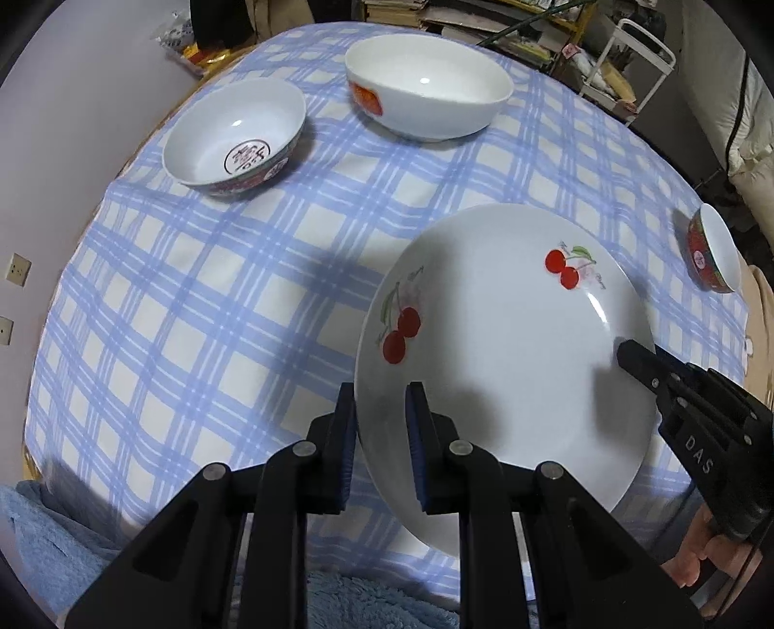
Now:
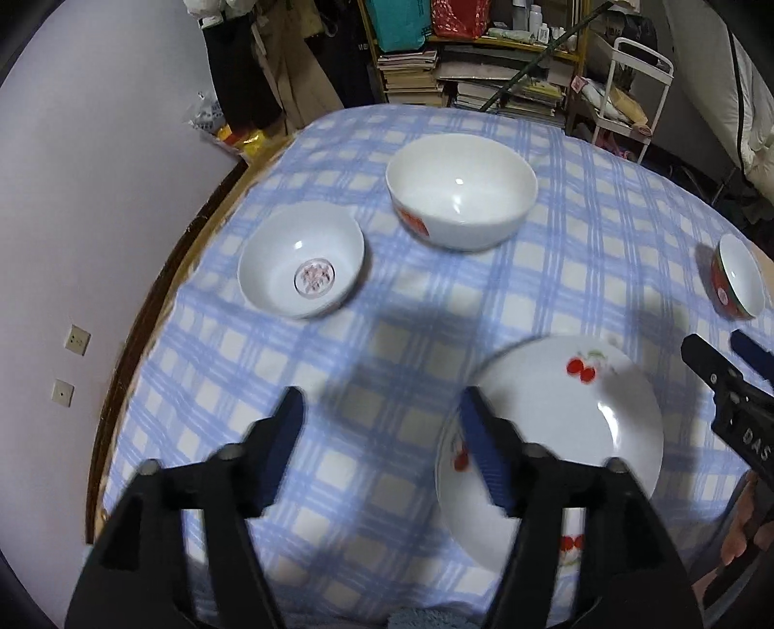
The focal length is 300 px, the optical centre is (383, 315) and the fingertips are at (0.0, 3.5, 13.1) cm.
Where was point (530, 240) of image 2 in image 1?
[498, 145]
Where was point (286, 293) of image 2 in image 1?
[212, 172]
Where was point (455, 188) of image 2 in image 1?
[420, 82]
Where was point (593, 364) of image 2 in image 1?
[576, 266]
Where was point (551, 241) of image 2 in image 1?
[520, 151]
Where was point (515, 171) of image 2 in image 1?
[489, 76]
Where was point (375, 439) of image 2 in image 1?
[290, 341]
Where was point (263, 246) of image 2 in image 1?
[197, 123]
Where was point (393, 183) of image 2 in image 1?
[351, 61]
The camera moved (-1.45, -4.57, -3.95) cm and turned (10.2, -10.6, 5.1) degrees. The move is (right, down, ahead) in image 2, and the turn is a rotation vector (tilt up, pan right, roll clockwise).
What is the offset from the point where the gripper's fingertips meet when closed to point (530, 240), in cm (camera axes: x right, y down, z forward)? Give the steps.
In image 1: (498, 145)
Lens distortion: too large to triangulate
Depth by eye ≈ 25.6 cm
Right of the camera ≈ 14.2 cm
Down from the camera ≈ -7.1 cm
Offset = (right, down, depth) − fingertips = (14.2, -7.1, 25.6) − (0.0, 3.5, 13.1) = (14.2, -10.6, 12.5) cm
Between the fingers? no
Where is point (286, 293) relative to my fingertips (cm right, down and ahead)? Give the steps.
In image 1: (212, 172)
Lens distortion: too large to triangulate
Depth by eye ≈ 27.6 cm
Right of the camera ≈ -9.3 cm
Down from the camera ≈ -2.1 cm
Offset = (right, down, depth) − fingertips = (-9.3, -2.1, 27.6) − (0.0, 3.5, 13.1) = (-9.3, -5.6, 14.5) cm
Between the fingers? no
